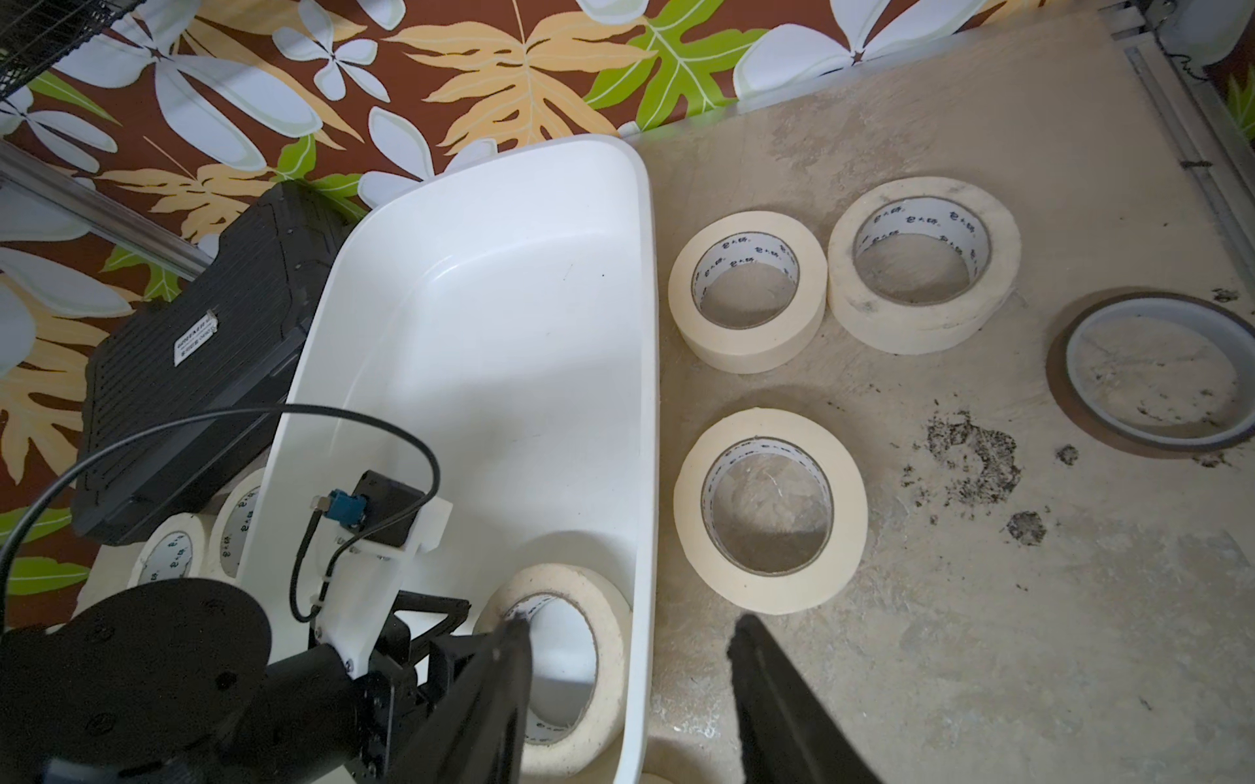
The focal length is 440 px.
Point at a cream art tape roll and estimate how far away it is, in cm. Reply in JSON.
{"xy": [760, 431], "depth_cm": 29.5}
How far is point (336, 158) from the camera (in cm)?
54.9
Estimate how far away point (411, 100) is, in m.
0.482
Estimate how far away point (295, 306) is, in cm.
45.1
